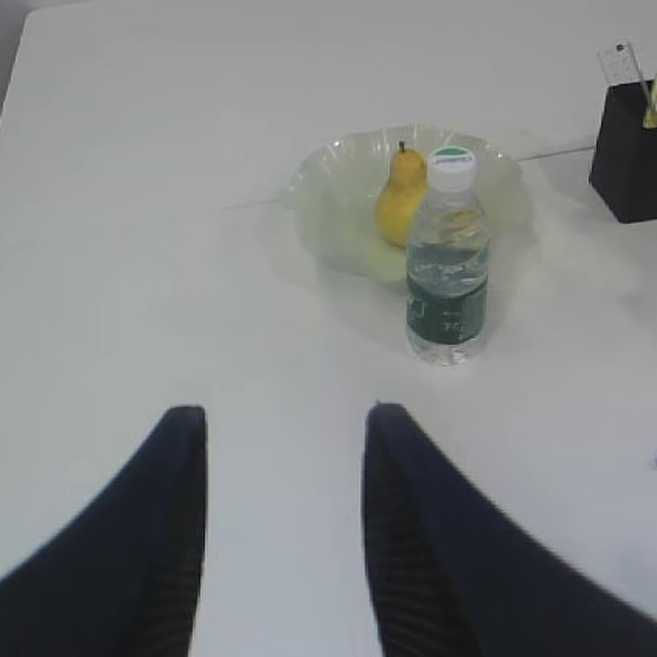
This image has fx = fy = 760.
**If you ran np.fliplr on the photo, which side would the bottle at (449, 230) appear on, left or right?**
Left.

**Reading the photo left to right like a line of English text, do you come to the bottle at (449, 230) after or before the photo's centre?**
After.

